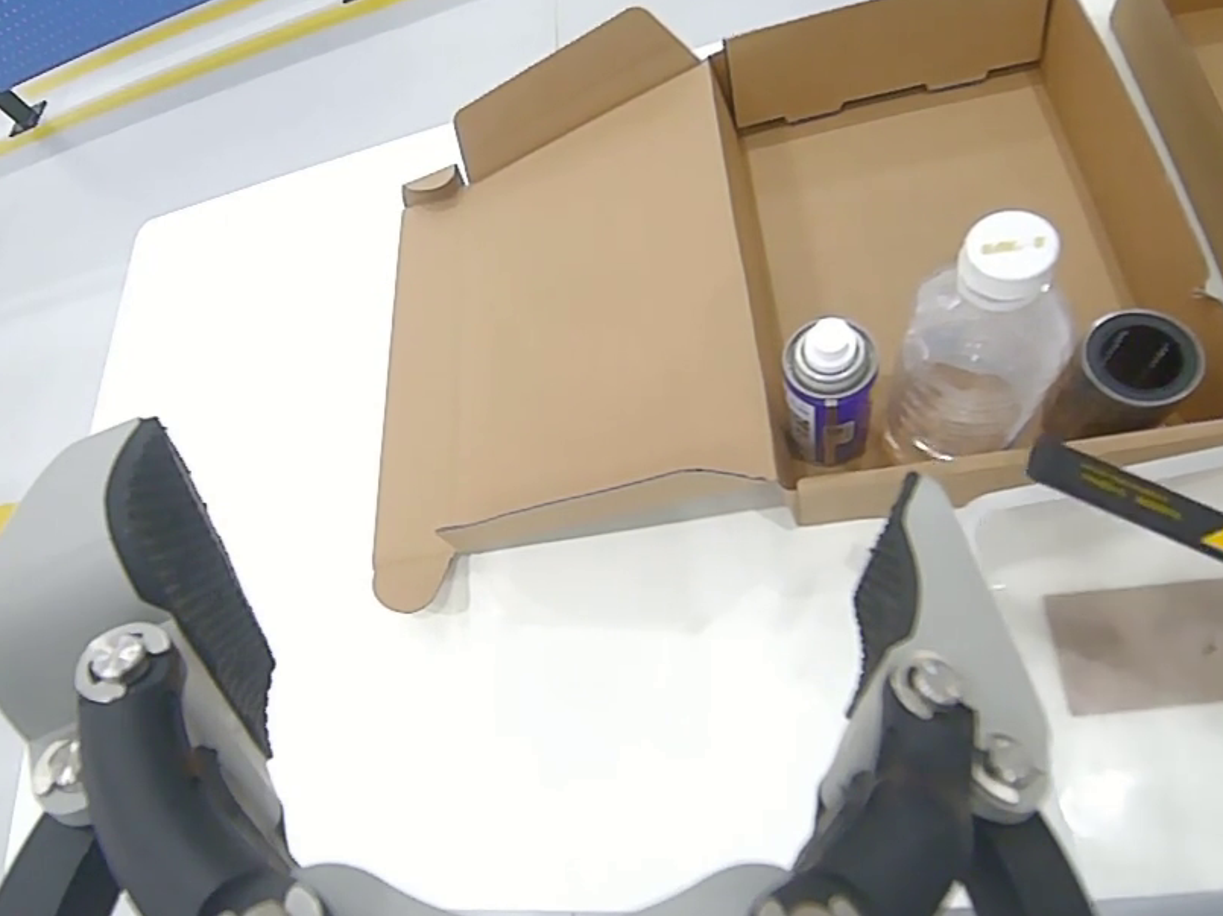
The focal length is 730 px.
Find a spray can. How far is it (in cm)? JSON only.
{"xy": [828, 391], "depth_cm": 34.7}
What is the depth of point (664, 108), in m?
0.489
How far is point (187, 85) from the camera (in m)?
2.328
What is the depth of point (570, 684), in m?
0.424
